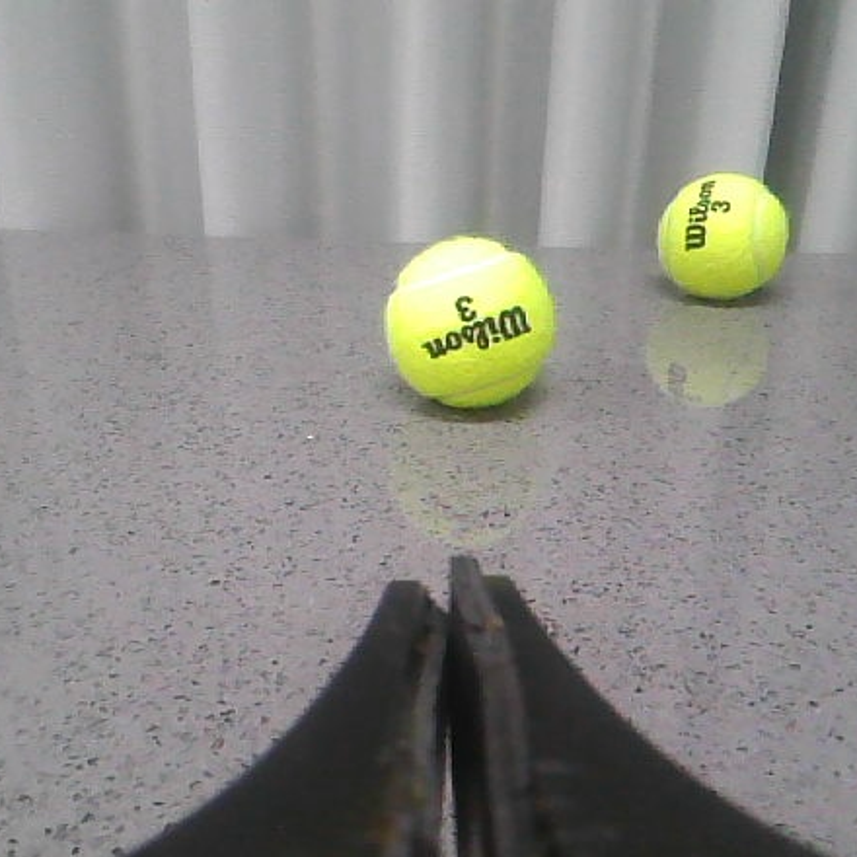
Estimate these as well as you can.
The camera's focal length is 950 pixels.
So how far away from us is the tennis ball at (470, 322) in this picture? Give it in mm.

360 millimeters.

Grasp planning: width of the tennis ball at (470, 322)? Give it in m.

0.068 meters.

